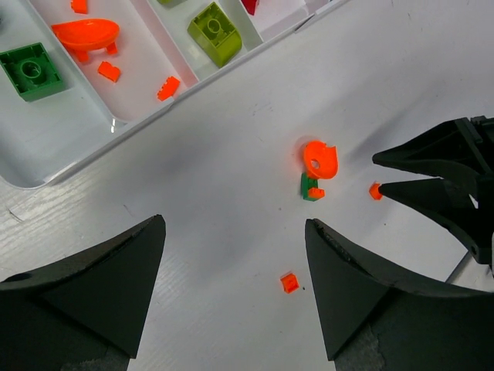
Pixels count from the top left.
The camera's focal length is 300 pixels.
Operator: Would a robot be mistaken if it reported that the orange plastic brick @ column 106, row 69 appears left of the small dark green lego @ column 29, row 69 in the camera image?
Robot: Yes.
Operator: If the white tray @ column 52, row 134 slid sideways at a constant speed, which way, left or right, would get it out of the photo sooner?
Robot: Left.
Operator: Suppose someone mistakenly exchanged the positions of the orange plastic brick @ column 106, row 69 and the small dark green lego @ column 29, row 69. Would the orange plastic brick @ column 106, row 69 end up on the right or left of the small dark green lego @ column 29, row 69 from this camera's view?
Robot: Left.
